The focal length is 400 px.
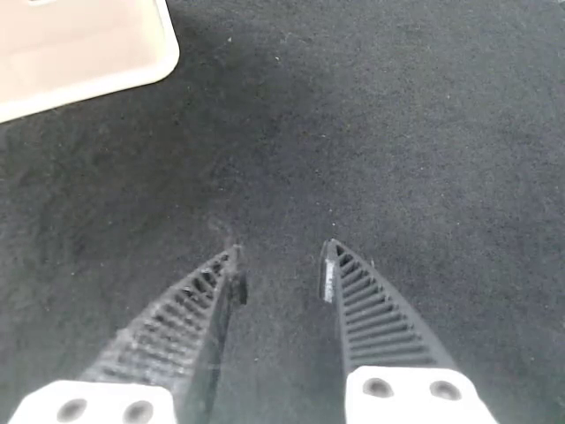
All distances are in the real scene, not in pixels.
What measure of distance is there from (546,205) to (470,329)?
70mm

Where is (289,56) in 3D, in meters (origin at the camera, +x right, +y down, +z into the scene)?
(0.006, -0.081, 0.218)

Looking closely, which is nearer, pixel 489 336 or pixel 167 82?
pixel 489 336

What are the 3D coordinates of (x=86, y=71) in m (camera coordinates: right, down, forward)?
(-0.094, -0.066, 0.198)

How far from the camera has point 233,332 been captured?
0.550 feet

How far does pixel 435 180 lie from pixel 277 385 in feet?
0.380

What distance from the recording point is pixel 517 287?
0.171 m

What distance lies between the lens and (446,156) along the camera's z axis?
19.4cm

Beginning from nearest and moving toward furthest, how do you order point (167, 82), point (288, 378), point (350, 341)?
point (350, 341) < point (288, 378) < point (167, 82)

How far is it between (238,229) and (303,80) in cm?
8.8

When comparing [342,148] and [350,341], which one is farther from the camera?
[342,148]

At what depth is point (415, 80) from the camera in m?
0.210

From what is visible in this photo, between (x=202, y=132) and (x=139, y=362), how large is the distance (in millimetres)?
138

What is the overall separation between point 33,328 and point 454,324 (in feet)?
0.578

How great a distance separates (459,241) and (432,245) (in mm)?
12

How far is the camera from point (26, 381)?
0.162m

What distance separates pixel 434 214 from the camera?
0.603 feet

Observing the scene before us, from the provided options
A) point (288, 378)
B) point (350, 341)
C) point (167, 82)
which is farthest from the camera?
point (167, 82)

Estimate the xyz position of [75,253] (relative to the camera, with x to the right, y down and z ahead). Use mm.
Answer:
(-91, 21, 181)

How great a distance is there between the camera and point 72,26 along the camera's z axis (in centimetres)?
17.5

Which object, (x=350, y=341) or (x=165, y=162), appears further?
(x=165, y=162)

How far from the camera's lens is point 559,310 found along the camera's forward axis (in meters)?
0.168

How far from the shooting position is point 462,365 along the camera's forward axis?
0.525 feet
